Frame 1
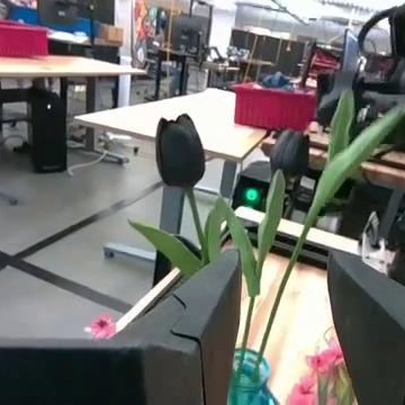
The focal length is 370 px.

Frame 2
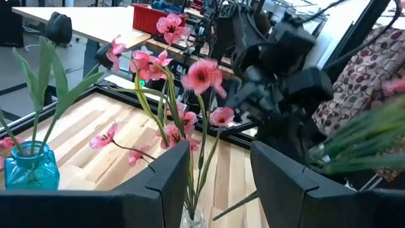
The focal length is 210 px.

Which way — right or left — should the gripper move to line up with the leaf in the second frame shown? left
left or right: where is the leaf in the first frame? right
